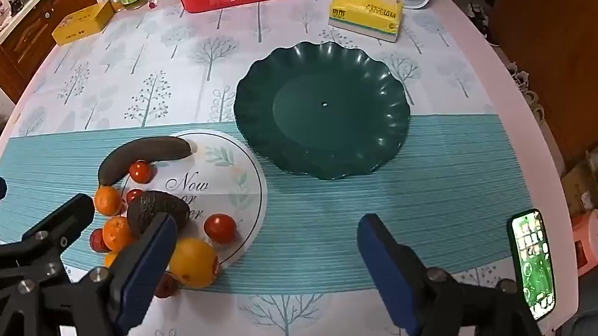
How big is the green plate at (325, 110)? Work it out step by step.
Physical size ≈ 23.8 cm
Edge pixels: (236, 92), (408, 127)
Apparent size = √((408 - 236)² + (127 - 92)²) = 176 px
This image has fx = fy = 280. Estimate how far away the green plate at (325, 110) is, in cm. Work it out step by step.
Distance = focal length × physical size / apparent size = 280 × 23.8 / 176 = 37.9 cm
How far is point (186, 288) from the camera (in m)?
0.270
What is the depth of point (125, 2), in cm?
62.2
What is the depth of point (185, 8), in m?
0.573
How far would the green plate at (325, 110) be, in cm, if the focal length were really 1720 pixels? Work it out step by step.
Distance = focal length × physical size / apparent size = 1720 × 23.8 / 176 = 232.6 cm
